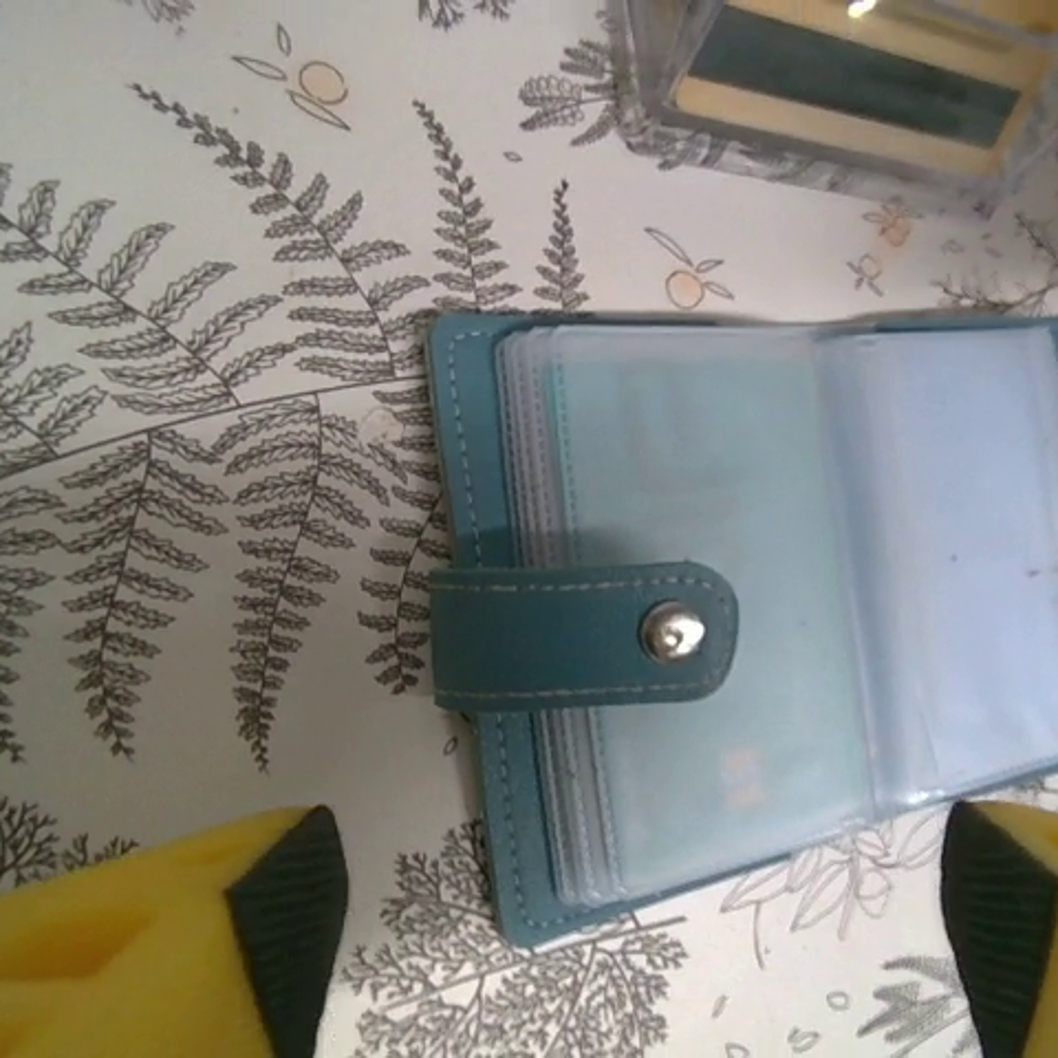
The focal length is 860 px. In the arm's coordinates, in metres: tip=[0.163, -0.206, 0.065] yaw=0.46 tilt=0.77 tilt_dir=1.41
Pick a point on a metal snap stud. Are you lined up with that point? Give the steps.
Metal snap stud: pixel (673, 629)
Spot straight below the gripper: (489, 790)
Gap right in the picture ≈ 0.021 m
Gap up in the picture ≈ 0.024 m
Picture right, in the arm's axes = (cos(yaw), sin(yaw)) = (cos(0.46), sin(0.46)) = (0.896, 0.444)
Picture up, in the arm's axes = (-sin(yaw), cos(yaw)) = (-0.444, 0.896)
Move = gap right × picture right + gap up × picture up = 0.021 × (0.896, 0.444) + 0.024 × (-0.444, 0.896) = (0.008, 0.031) m
Goal = tip + move = (0.163, -0.206) + (0.008, 0.031) = (0.171, -0.175) m
Distance to move = √(0.008² + 0.031²) = 0.032 m
Lined up (within 0.02 m)? 0.032 ≥ 0.02, so no
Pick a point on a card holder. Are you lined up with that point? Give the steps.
Card holder: pixel (889, 490)
Spot straight below the gripper: (489, 790)
Gap right in the picture ≈ 0.080 m
Gap up in the picture ≈ 0.053 m
Picture right, in the arm's axes = (cos(yaw), sin(yaw)) = (cos(0.46), sin(0.46)) = (0.896, 0.444)
Picture up, in the arm's axes = (-sin(yaw), cos(yaw)) = (-0.444, 0.896)
Move = gap right × picture right + gap up × picture up = 0.080 × (0.896, 0.444) + 0.053 × (-0.444, 0.896) = (0.048, 0.083) m
Goal = tip + move = (0.163, -0.206) + (0.048, 0.083) = (0.211, -0.123) m
Distance to move = √(0.048² + 0.083²) = 0.096 m
Lined up (within 0.02 m)? 0.096 ≥ 0.02, so no
